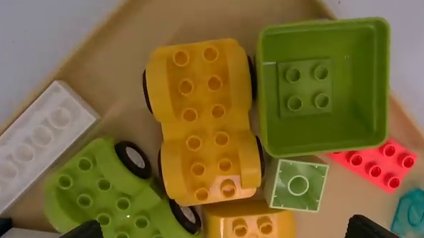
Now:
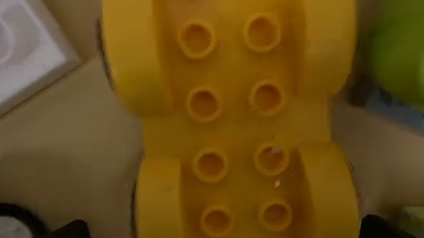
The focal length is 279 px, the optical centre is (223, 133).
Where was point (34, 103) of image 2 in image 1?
[80, 141]
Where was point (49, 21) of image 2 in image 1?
[81, 102]
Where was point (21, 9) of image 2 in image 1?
[69, 100]
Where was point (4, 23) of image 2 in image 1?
[63, 108]
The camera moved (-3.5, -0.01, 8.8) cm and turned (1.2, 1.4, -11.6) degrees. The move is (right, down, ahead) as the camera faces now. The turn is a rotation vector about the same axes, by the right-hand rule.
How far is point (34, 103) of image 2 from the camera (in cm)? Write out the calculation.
Match in image 1: (80, 141)
Lens distortion: small
Without the rotation = (80, 141) rotated by (-1.2, -1.4, 11.6) degrees = (72, 117)
Parallax in x = 72 − 34 = 38 px
Pixels from centre = 72 − 223 = -151 px
Depth = (focal length × move right − pixels from centre × move ahead) ÷ parallax = (279 × (-3.5) − (-151) × 8.8) ÷ 38 = (-976.5 − (-1328.8)) ÷ 38 = 352.3 ÷ 38 = 9.3 cm
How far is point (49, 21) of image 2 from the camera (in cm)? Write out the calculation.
Match in image 1: (81, 102)
Lens distortion: small
Without the rotation = (81, 102) rotated by (-1.2, -1.4, 11.6) degrees = (82, 79)
Parallax in y = 79 − 21 = 58 px
Pixels from centre = 79 − 133 = -54 px
Depth = (focal length × move down − pixels from centre × move ahead) ÷ parallax = (279 × (-0.01) − (-54) × 8.8) ÷ 58 = (-2.79 − (-475.2)) ÷ 58 = 472.41 ÷ 58 = 8.1 cm
